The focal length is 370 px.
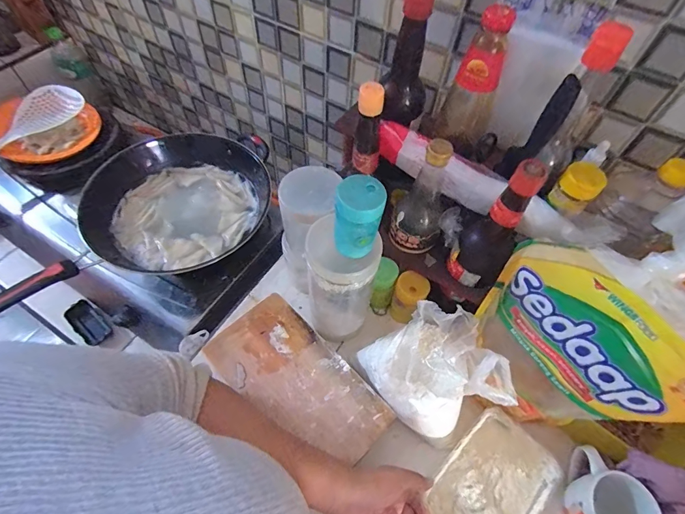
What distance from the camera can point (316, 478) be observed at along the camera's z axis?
39.6 centimetres

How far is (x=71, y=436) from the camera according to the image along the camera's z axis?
20.8 centimetres

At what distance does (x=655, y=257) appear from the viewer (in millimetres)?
392

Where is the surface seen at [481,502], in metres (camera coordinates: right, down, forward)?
(0.170, 0.300, 0.453)

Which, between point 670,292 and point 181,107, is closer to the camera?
point 670,292

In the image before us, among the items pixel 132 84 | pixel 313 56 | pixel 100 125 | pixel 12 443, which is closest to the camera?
pixel 12 443

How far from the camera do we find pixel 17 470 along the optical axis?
0.179m

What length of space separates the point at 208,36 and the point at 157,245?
0.425 meters

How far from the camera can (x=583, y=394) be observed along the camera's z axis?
0.380 meters

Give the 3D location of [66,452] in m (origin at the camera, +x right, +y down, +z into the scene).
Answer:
(-0.148, 0.105, 0.199)

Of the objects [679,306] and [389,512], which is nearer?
[679,306]

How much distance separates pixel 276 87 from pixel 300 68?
93 millimetres

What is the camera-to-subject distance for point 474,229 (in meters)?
0.483

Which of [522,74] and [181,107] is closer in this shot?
[522,74]

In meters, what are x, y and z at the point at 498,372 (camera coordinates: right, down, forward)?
(0.189, 0.140, 0.451)

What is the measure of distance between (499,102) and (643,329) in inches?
12.22

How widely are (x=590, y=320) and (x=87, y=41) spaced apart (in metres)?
1.297

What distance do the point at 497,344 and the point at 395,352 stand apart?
5.31 inches

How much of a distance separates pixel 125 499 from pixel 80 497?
0.022 meters

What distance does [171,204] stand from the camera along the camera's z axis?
74.7cm

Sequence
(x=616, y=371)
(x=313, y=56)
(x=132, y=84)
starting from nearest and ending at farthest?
1. (x=616, y=371)
2. (x=313, y=56)
3. (x=132, y=84)

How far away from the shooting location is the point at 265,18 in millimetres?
634

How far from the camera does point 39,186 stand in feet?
2.663
